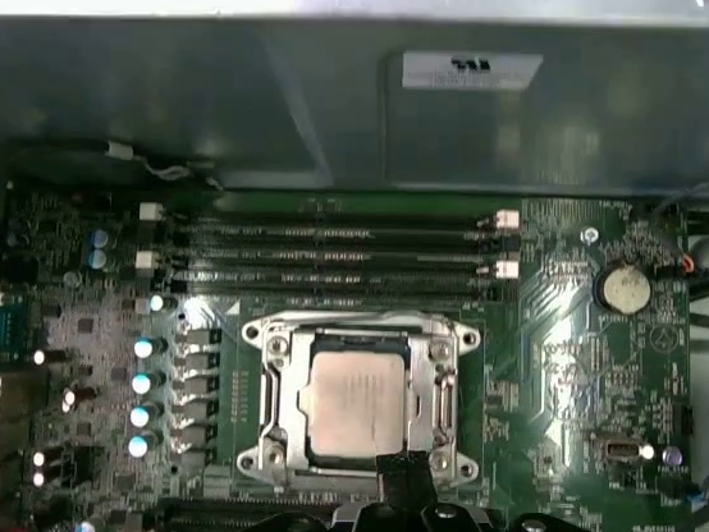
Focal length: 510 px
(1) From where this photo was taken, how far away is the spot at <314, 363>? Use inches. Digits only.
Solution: 8.4
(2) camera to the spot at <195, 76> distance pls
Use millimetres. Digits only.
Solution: 125
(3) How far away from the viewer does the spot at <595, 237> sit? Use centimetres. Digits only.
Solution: 21.8
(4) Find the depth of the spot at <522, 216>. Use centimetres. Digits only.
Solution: 22.2
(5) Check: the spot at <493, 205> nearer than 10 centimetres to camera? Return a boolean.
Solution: false
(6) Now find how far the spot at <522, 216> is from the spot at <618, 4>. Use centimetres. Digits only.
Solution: 15.3
